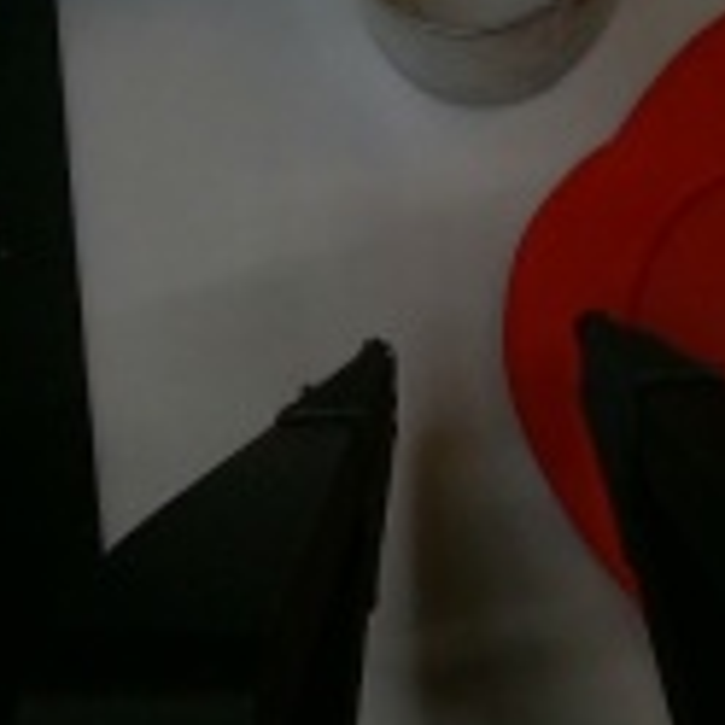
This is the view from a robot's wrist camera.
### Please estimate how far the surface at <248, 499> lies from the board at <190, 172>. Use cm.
about 9.6 cm

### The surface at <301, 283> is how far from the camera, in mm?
about 177 mm

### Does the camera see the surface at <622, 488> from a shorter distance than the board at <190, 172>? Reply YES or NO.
YES

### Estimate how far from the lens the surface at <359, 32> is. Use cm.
about 17.8 cm

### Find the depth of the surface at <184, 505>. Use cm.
about 9.8 cm

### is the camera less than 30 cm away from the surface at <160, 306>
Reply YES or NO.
YES

